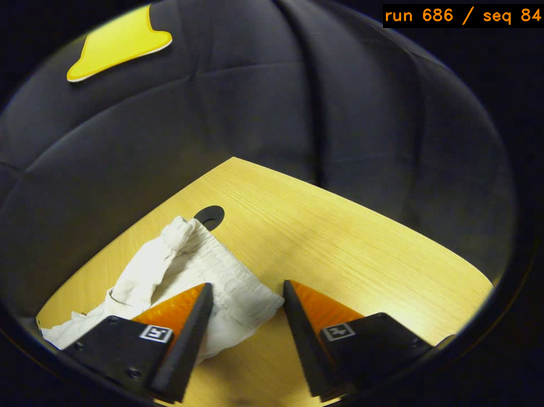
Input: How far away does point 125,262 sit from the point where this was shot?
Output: 206 millimetres
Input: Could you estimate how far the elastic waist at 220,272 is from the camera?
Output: 143 millimetres
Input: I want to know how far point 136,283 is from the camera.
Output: 120 millimetres
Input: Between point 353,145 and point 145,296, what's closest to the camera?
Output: point 145,296
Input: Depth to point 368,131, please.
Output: 357 millimetres
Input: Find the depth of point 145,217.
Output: 293 millimetres
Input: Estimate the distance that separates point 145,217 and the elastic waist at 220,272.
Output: 255 millimetres
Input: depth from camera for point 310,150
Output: 433 millimetres
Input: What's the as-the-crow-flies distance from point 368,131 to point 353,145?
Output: 60 millimetres
